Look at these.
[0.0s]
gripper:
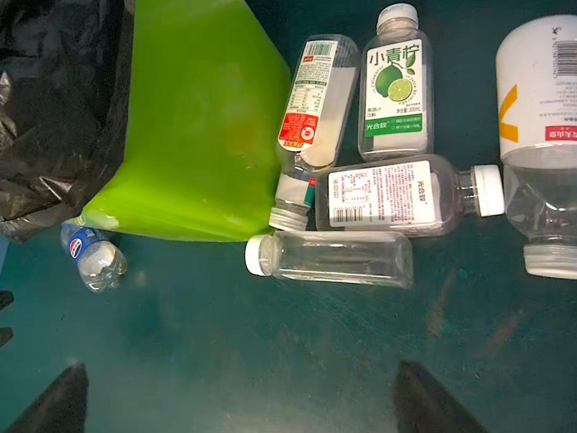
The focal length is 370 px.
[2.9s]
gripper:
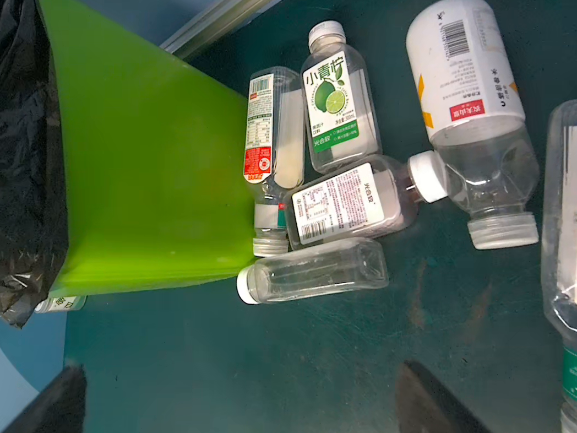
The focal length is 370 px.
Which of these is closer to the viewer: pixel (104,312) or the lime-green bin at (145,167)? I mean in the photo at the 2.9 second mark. lime-green bin at (145,167)
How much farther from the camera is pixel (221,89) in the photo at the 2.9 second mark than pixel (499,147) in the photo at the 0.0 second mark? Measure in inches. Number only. 3.7
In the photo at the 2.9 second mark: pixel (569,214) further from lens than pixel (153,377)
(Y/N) N
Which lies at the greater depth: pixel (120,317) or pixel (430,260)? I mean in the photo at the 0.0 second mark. pixel (120,317)
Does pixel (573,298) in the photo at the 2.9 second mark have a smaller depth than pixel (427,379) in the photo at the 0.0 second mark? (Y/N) N
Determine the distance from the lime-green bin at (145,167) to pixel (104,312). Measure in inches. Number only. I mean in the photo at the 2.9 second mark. 19.8
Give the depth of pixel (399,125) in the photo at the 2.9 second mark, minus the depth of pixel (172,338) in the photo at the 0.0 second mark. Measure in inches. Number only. -3.7
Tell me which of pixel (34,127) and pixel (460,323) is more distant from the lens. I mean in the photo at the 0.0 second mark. pixel (460,323)
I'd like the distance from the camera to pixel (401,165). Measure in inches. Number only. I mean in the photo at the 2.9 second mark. 14.1
